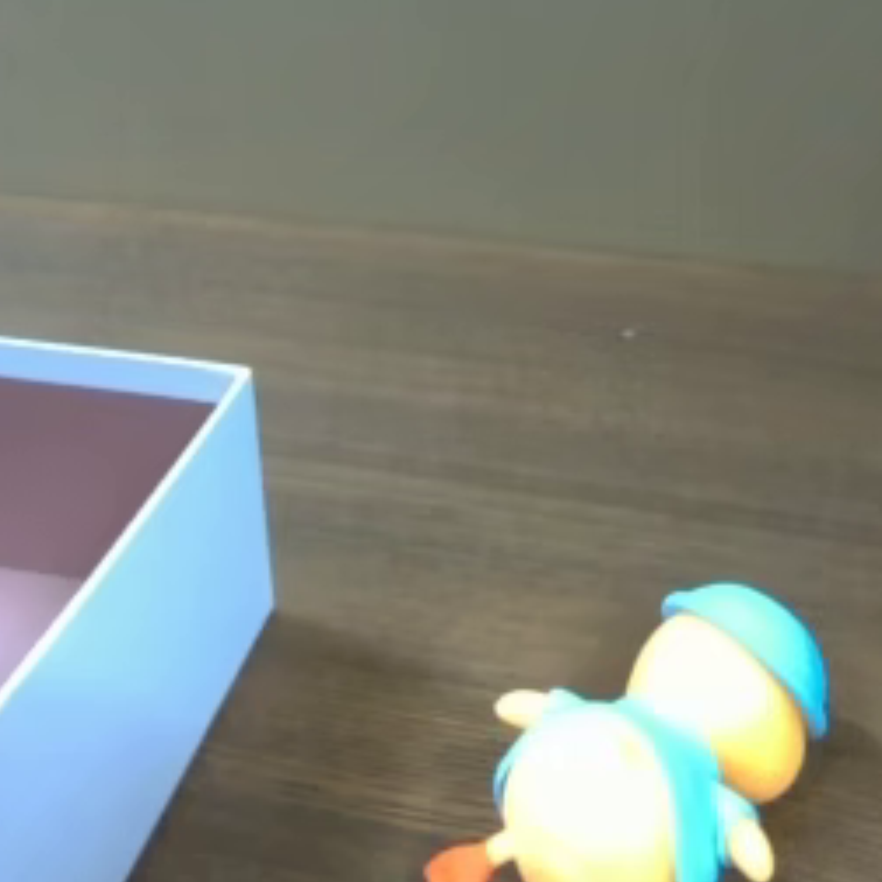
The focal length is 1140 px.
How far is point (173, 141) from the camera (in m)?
0.664
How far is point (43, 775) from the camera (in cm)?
23.6
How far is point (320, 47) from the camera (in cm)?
62.5
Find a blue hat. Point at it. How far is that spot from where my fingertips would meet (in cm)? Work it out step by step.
Where the fingertips would meet: pixel (529, 693), depth ≈ 9.5 cm
Blue hat: pixel (726, 607), depth ≈ 31.2 cm
Ahead = object depth - fingertip depth = 31.2 - 9.5 = 21.7 cm
Right of the fingertips ≈ 5.4 cm
Down from the fingertips ≈ 5.6 cm
Distance = sqrt(ahead^2 + right^2 + down^2) = sqrt(21.7^2 + 5.4^2 + 5.6^2) = 23.1 cm
